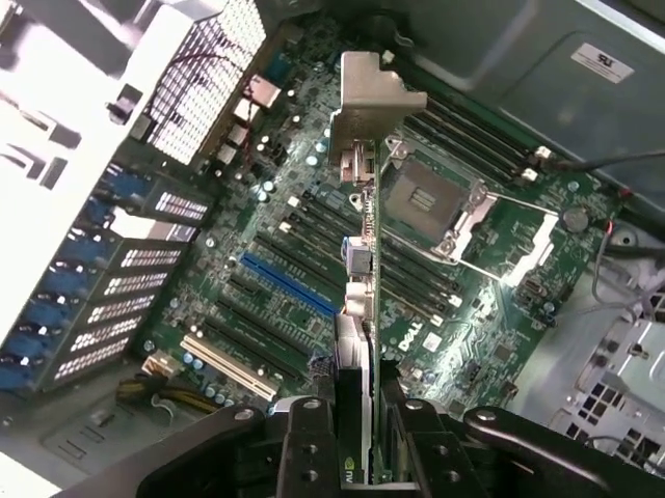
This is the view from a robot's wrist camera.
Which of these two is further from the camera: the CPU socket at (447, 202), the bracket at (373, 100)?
The CPU socket, by depth.

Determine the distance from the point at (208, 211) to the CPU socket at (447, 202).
Roughly 193 mm.

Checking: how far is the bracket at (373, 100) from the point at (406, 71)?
Approximately 248 mm.

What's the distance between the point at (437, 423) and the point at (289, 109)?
~292 mm

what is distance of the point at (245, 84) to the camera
About 305 mm.

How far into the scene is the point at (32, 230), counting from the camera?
Looks like 187 mm.

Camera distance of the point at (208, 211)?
330 mm or so.

